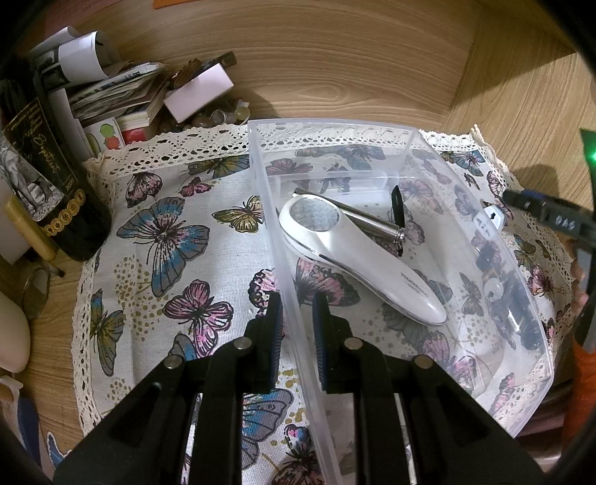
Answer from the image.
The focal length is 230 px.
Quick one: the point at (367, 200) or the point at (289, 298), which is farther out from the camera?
point at (367, 200)
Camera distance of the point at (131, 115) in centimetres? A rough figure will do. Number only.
15
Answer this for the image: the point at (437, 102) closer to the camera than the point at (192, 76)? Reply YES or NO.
NO.
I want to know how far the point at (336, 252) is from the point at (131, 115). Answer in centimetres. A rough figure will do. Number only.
22
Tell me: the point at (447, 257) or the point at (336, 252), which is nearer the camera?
point at (336, 252)
